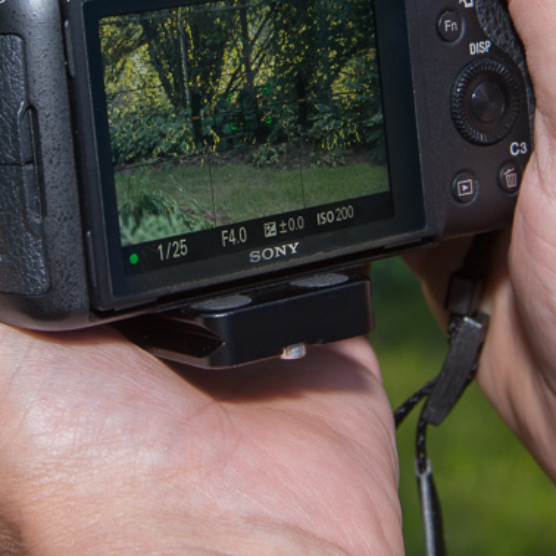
the lcd screen span across	6.4 cm
the camera at (121,58) depth (from camera)	35.2 cm
depth at the lcd screen	36.7 cm
